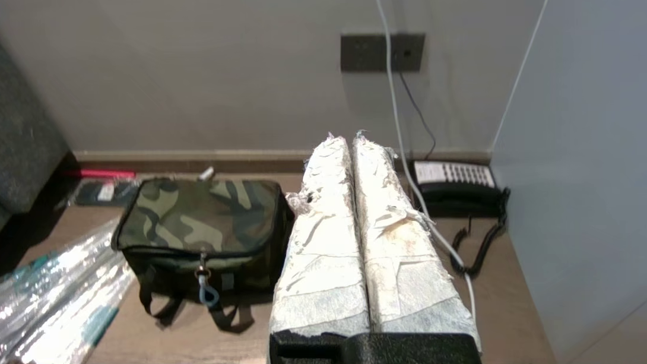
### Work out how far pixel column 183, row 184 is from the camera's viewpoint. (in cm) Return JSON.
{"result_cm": 84.6}

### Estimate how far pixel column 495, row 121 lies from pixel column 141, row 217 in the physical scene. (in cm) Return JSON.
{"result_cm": 85.8}

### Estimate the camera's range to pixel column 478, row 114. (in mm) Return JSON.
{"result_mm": 948}

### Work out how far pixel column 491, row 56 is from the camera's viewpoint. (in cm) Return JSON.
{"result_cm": 83.4}

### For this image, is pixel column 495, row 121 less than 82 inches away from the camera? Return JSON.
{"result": true}

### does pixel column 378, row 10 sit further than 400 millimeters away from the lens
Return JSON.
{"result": true}

